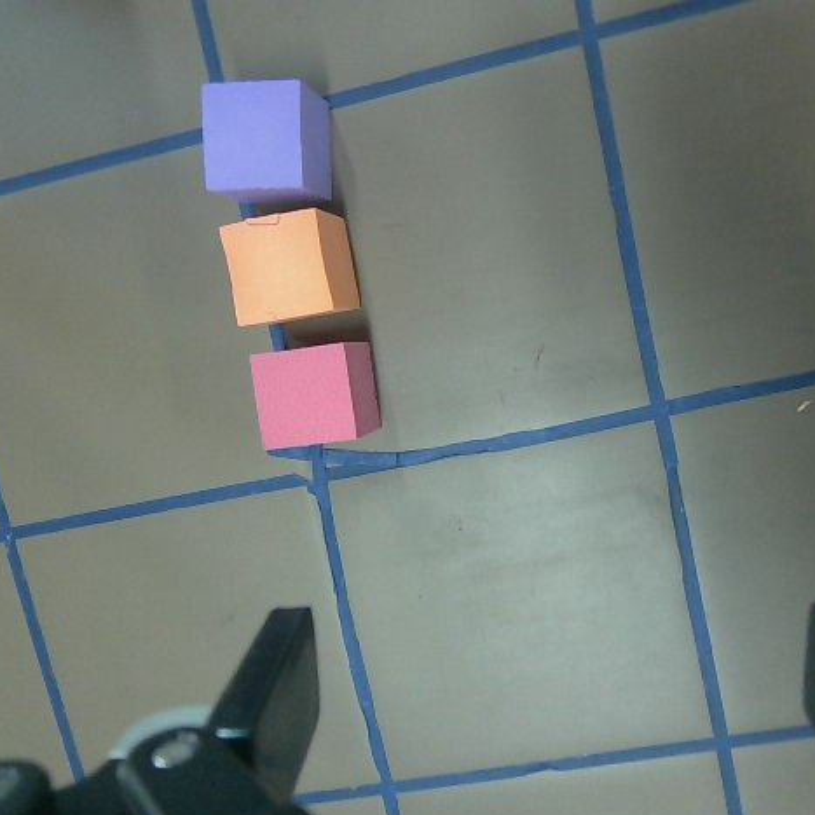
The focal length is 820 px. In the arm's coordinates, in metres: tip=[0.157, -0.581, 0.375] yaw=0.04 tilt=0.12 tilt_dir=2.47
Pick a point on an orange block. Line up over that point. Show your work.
Orange block: pixel (288, 260)
Where the gripper would land: (587, 400)
Error right in the picture: about -0.174 m
Error up in the picture: about 0.090 m
Picture right, in the arm's axes = (cos(yaw), sin(yaw)) = (cos(0.04), sin(0.04)) = (0.999, 0.040)
Picture up, in the arm's axes = (-sin(yaw), cos(yaw)) = (-0.040, 0.999)
Move = error right * picture right + error up * picture up = -0.174 * (0.999, 0.040) + 0.090 * (-0.040, 0.999) = (-0.177, 0.083) m
Target = tip + move = (0.157, -0.581) + (-0.177, 0.083) = (-0.020, -0.498) m
Length of the move = sqrt((-0.177)^2 + 0.083^2) = 0.195 m
Lined up before the move (within 0.02 m)? 0.195 >= 0.02, so no
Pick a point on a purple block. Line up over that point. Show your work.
Purple block: pixel (266, 130)
Where the gripper would land: (587, 400)
Error right in the picture: about -0.181 m
Error up in the picture: about 0.163 m
Picture right, in the arm's axes = (cos(yaw), sin(yaw)) = (cos(0.04), sin(0.04)) = (0.999, 0.040)
Picture up, in the arm's axes = (-sin(yaw), cos(yaw)) = (-0.040, 0.999)
Move = error right * picture right + error up * picture up = -0.181 * (0.999, 0.040) + 0.163 * (-0.040, 0.999) = (-0.187, 0.156) m
Target = tip + move = (0.157, -0.581) + (-0.187, 0.156) = (-0.030, -0.425) m
Length of the move = sqrt((-0.187)^2 + 0.156^2) = 0.244 m
Lined up before the move (within 0.02 m)? 0.244 >= 0.02, so no
